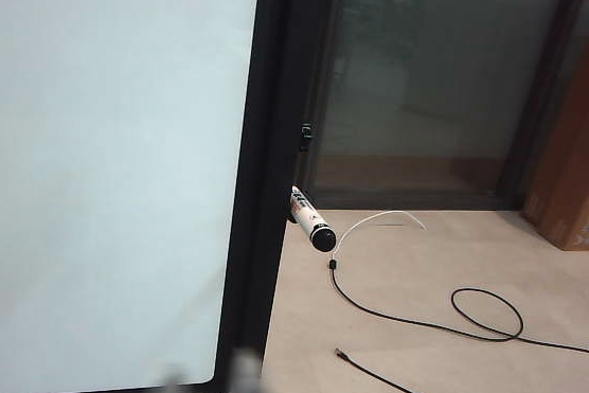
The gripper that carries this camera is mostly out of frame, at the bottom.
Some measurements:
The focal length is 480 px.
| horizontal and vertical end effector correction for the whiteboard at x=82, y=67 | 9.4 centimetres to the left / 0.1 centimetres up |
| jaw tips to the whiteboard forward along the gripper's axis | 20.7 centimetres |
